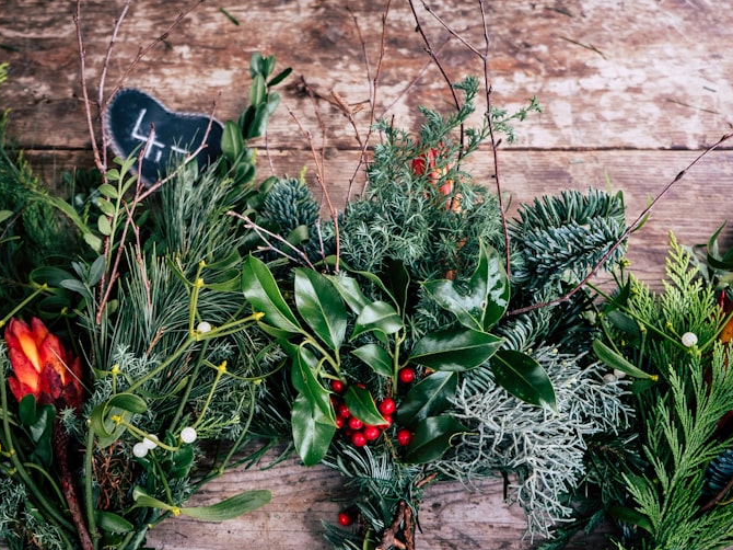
Measure how far the thin branch near column 633, row 225 and the holly leaf near column 454, row 350 are from each other. Round it. Answer in a sentence.
The distance from the thin branch near column 633, row 225 to the holly leaf near column 454, row 350 is 15 centimeters.
Along the viewing direction, how far away is the green leaf near column 230, row 506? Round it. Answer in a sentence.
From where the picture was taken, the green leaf near column 230, row 506 is about 67 centimeters away.
what is distance of the woody stem near column 76, row 508 to the camera
Round it. Answer in a sentence.
The woody stem near column 76, row 508 has a depth from the camera of 69 centimeters.
From the camera's point of view, is the holly leaf near column 454, row 350 or the spot at column 159, row 140 farther away? Answer in a sentence.
Comparing the spot at column 159, row 140 with the holly leaf near column 454, row 350, the object at greater depth is the spot at column 159, row 140.
What distance separates the thin branch near column 633, row 225 from the camera? Round it. Answer in a sentence.
The thin branch near column 633, row 225 lies at roughly 67 centimeters from the camera.
How far does the spot at column 174, row 373 lie from the point of view of this shot? Round it. Answer in a sentence.
The z-distance from the camera to the spot at column 174, row 373 is 70 centimeters.
